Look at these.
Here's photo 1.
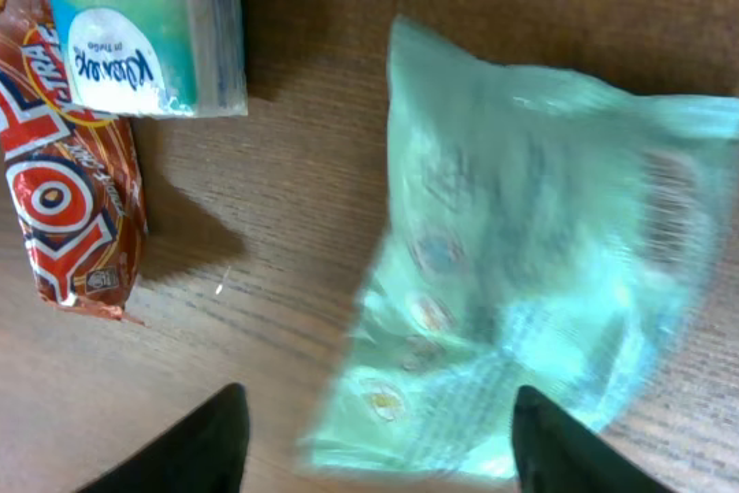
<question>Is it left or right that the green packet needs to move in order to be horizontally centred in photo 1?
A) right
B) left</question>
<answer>B)</answer>
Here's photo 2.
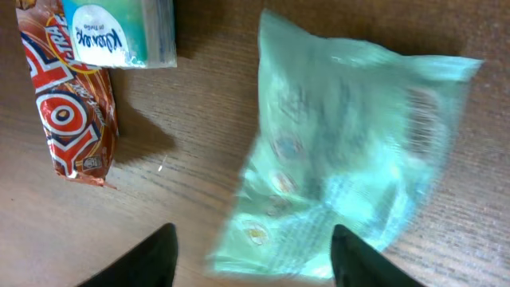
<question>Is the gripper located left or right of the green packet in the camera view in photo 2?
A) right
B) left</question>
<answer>B)</answer>
